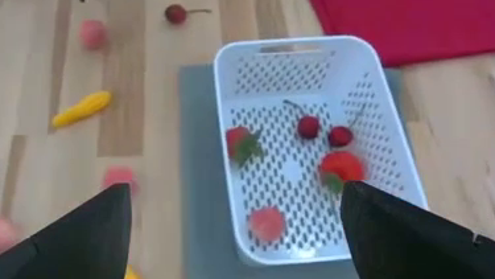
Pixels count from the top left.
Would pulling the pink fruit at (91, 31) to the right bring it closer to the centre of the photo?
Yes.
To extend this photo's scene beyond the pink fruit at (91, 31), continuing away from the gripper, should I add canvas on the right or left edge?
Left.
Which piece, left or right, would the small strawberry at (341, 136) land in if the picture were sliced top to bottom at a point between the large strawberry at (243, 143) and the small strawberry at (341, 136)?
Right.
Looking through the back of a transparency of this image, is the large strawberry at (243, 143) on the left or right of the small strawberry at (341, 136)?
Right.
